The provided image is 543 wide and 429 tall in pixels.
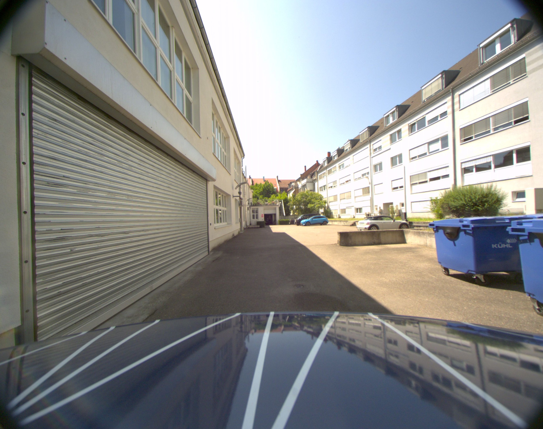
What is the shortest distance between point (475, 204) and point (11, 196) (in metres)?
18.6

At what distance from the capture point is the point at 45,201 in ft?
7.11

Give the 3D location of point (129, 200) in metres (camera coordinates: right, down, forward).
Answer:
(-2.65, -0.30, 3.52)

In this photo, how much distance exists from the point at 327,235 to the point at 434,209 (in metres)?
10.4

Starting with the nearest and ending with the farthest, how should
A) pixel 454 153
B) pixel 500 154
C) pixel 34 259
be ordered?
pixel 34 259 → pixel 500 154 → pixel 454 153

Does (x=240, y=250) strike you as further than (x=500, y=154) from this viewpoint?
No

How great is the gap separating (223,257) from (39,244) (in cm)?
615

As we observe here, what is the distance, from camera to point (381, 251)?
8026mm

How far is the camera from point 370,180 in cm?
2956

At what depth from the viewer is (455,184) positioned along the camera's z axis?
57.6ft

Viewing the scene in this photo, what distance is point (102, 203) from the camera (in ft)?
9.75

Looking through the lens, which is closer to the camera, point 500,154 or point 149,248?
point 149,248

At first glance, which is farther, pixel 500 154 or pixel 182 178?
pixel 500 154

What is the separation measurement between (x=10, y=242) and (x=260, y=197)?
62.7 metres

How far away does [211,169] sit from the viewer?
7.74m

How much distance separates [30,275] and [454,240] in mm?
6627

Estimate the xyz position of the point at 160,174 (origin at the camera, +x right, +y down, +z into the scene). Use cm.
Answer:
(-269, -101, 460)

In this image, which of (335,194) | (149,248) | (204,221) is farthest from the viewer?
(335,194)

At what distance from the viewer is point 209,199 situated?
28.2ft

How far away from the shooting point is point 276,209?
1515 inches

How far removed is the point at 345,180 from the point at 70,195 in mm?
39000

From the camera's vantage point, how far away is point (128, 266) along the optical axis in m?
3.46

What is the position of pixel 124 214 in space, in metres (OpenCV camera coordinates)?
(-2.63, -0.03, 3.38)
